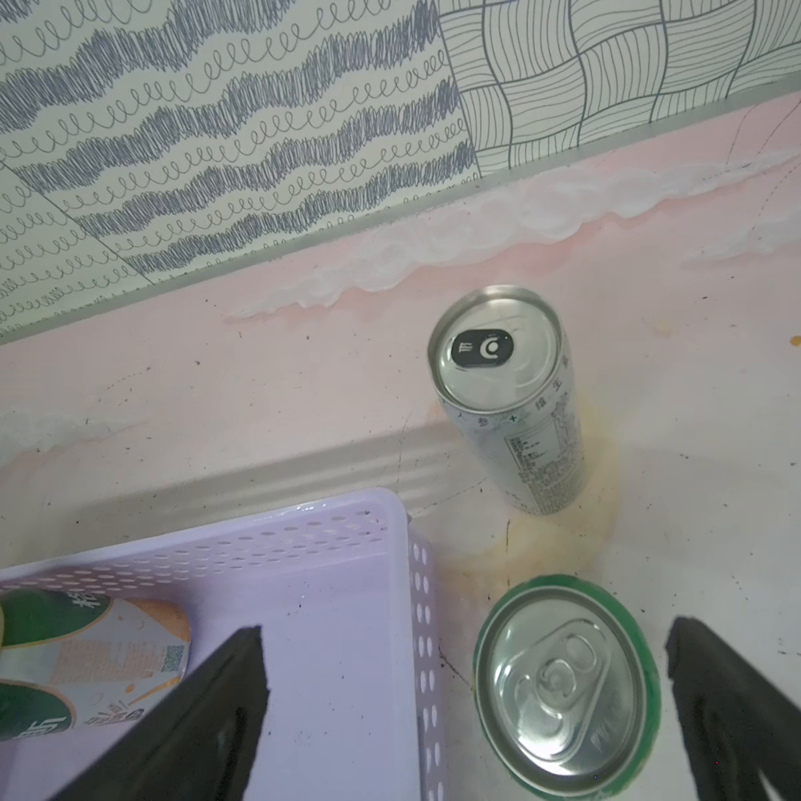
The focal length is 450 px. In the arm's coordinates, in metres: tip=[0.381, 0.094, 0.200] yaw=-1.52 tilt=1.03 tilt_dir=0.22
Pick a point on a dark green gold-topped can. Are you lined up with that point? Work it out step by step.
Dark green gold-topped can: at (9, 665)
Going straight down, the gripper lands at: (522, 662)
Gap right in the image ≈ -0.245 m
Gap up in the image ≈ -0.001 m
Image right, in the arm's axes = (cos(yaw), sin(yaw)) = (cos(-1.52), sin(-1.52)) = (0.051, -0.999)
Image up, in the arm's axes = (-sin(yaw), cos(yaw)) = (0.999, 0.051)
Move = gap right × image right + gap up × image up = -0.245 × (0.051, -0.999) + (-0.001) × (0.999, 0.051) = (-0.013, 0.245) m
Target = tip + move = (0.381, 0.094) + (-0.013, 0.245) = (0.368, 0.339) m
Length of the move = √((-0.013)² + 0.245²) = 0.245 m
Lined up (within 0.02 m)? 0.245 ≥ 0.02, so no
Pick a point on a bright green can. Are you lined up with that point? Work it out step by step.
Bright green can: at (567, 682)
Going straight down, the gripper lands at: (522, 662)
Gap right in the image ≈ 0.015 m
Gap up in the image ≈ -0.006 m
Image right, in the arm's axes = (cos(yaw), sin(yaw)) = (cos(-1.52), sin(-1.52)) = (0.051, -0.999)
Image up, in the arm's axes = (-sin(yaw), cos(yaw)) = (0.999, 0.051)
Move = gap right × image right + gap up × image up = 0.015 × (0.051, -0.999) + (-0.006) × (0.999, 0.051) = (-0.005, -0.015) m
Target = tip + move = (0.381, 0.094) + (-0.005, -0.015) = (0.376, 0.079) m
Length of the move = √((-0.005)² + (-0.015)²) = 0.016 m
Lined up (within 0.02 m)? 0.016 < 0.02, so yes
